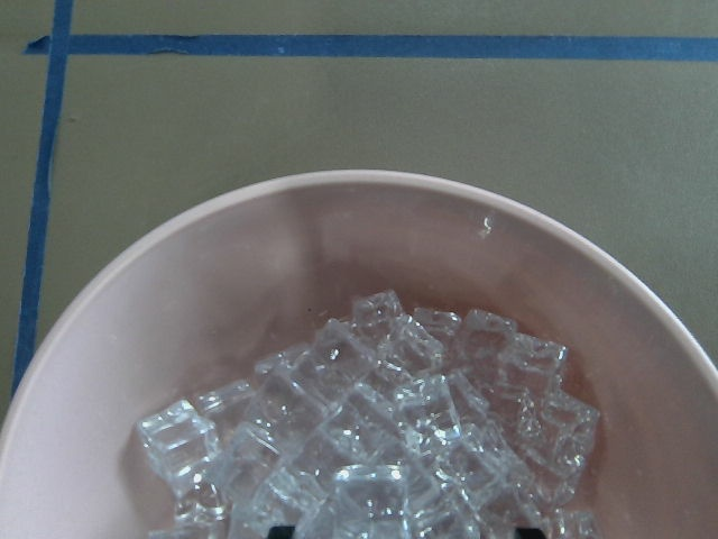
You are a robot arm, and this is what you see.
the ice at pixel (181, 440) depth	19 centimetres
